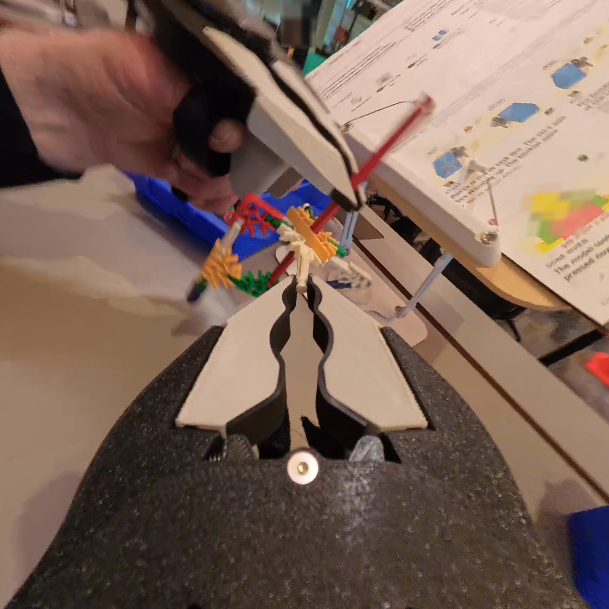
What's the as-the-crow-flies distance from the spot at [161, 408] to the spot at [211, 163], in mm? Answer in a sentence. Between the spot at [161, 408] and the spot at [211, 163], the distance is 135 mm.
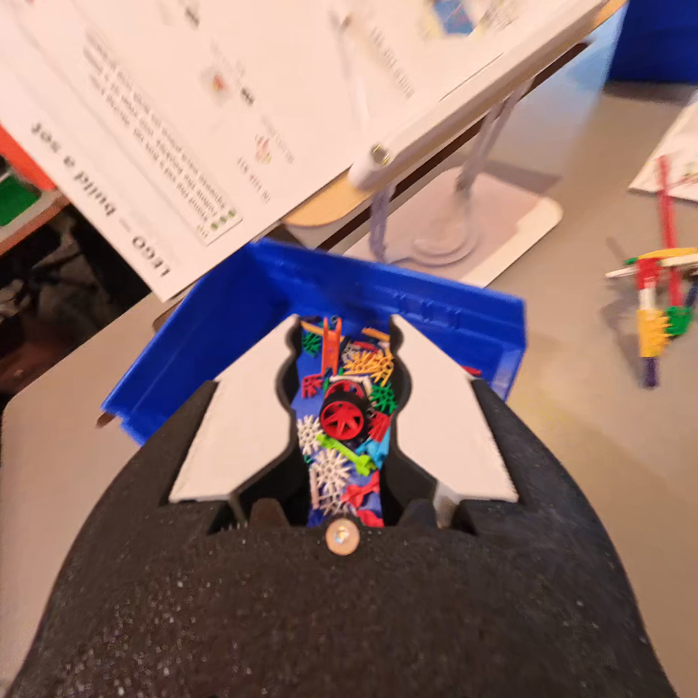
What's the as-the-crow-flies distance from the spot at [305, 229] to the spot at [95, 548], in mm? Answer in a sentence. Between the spot at [305, 229] and the spot at [95, 548], the distance is 446 mm.
